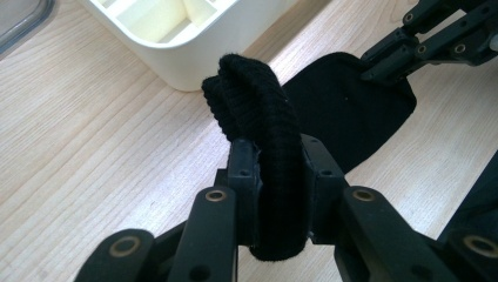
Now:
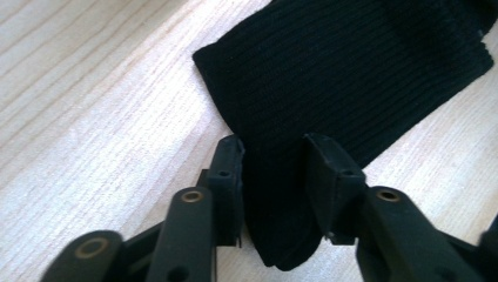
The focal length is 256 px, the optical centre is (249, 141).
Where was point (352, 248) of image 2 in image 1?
[332, 249]
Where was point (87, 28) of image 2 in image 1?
[181, 119]
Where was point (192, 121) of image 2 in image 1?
hidden
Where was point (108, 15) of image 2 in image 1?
[191, 112]
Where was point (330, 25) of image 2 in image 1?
[313, 110]
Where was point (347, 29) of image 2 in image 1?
[323, 112]
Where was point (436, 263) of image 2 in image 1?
on the gripper
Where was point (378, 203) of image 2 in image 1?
on the gripper
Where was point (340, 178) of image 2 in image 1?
on the gripper
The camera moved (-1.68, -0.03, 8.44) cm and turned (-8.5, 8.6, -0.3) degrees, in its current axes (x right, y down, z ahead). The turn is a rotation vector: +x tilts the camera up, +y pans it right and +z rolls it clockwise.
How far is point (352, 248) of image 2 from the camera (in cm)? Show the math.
Match in image 1: (332, 249)
Lens distortion: small
Corrected for the turn = (332, 249) rotated by (8.5, -8.6, 0.3) degrees = (288, 204)
Shift in x = 288 - 352 = -64 px
Pixels from centre = 288 - 249 = 39 px
Depth = (focal length · move right - pixels from centre · move ahead) / shift = (256 · (-1.68) - 39 · 8.44) / (-64) = (-430.08 - 329.16) / (-64) = -759.24 / (-64) = 11.9 cm
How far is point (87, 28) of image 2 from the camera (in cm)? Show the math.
Match in image 1: (181, 119)
Lens distortion: small
Corrected for the turn = (181, 119) rotated by (8.5, -8.6, 0.3) degrees = (136, 77)
Shift in x = 136 - 87 = 49 px
Pixels from centre = 136 - 249 = -113 px
Depth = (focal length · move right - pixels from centre · move ahead) / shift = (256 · (-1.68) - (-113) · 8.44) / 49 = (-430.08 - (-953.72)) / 49 = 523.64 / 49 = 10.7 cm
